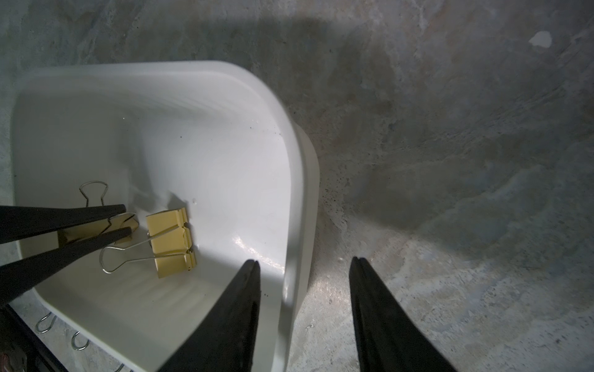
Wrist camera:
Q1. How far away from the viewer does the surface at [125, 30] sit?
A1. around 21.8 centimetres

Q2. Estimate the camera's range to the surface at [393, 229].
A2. around 13.2 centimetres

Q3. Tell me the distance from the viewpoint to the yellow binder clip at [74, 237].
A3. around 17.5 centimetres

